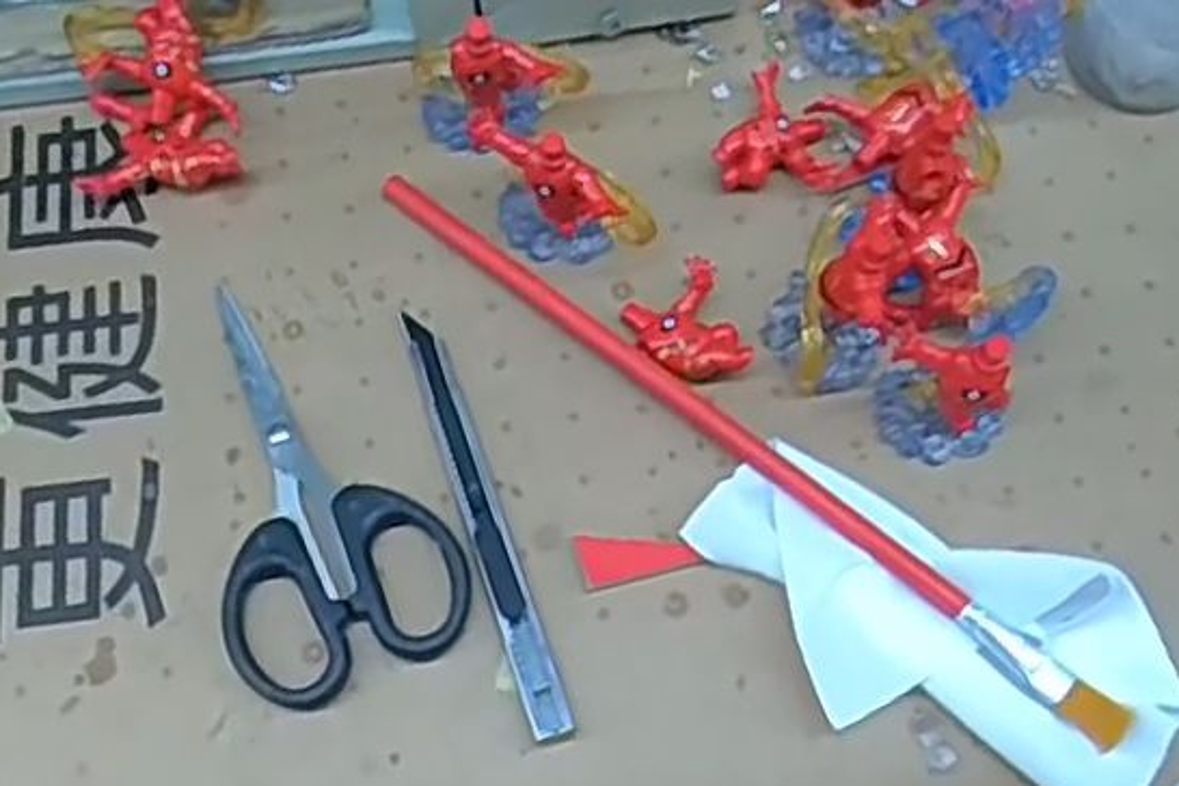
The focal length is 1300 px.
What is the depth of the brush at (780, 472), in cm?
37.3
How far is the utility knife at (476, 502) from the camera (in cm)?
36.6
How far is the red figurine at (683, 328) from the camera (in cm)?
38.4
